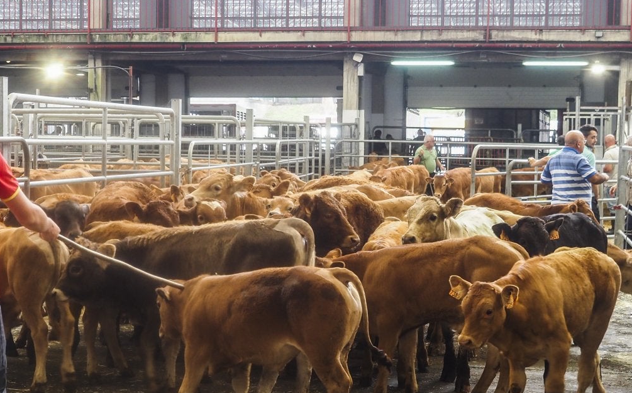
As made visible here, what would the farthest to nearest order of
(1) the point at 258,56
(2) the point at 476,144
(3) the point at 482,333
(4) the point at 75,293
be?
1. (1) the point at 258,56
2. (2) the point at 476,144
3. (4) the point at 75,293
4. (3) the point at 482,333

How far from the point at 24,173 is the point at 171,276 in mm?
1289

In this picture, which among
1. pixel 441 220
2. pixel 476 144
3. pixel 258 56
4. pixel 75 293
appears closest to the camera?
pixel 75 293

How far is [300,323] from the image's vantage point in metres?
5.98

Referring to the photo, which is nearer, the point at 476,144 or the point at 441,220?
the point at 441,220

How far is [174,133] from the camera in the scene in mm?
12657

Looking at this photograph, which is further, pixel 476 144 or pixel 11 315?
pixel 476 144

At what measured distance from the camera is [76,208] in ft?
26.3

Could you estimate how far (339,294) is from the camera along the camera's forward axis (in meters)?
5.93

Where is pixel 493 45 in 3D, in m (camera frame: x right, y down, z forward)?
(4.53, -3.84, 28.86)

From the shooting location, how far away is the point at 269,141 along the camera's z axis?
1716cm

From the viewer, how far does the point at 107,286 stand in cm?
759

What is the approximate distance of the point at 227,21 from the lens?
33.9 m

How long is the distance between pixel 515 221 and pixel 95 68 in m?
21.4

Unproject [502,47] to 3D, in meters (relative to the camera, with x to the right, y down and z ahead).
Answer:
(4.74, -3.79, 28.85)

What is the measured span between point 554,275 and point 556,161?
6.30 m

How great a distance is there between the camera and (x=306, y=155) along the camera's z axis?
2002cm

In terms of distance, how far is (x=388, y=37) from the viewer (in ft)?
95.8

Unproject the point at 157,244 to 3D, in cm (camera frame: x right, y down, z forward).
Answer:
(-117, 35, 814)

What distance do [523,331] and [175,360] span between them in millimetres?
2292

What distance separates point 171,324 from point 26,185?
5.61 ft

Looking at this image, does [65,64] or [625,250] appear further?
[65,64]

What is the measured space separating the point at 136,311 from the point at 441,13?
2499 centimetres
